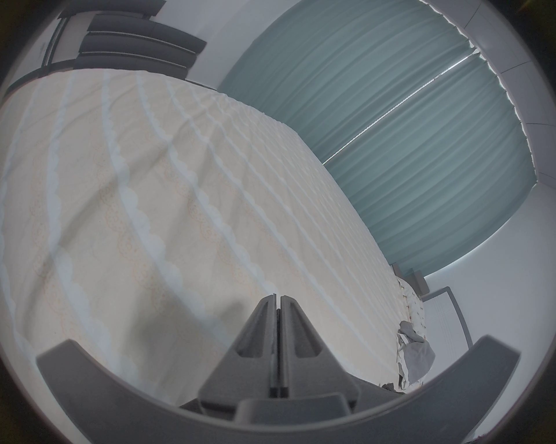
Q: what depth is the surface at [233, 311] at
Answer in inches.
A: 5.1 inches
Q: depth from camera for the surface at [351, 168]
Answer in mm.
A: 1227 millimeters
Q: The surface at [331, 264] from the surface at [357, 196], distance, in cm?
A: 122.4 centimeters
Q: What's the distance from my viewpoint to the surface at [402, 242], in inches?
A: 50.4 inches
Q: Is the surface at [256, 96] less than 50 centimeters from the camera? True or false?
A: False
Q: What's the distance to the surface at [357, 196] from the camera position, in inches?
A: 51.6 inches
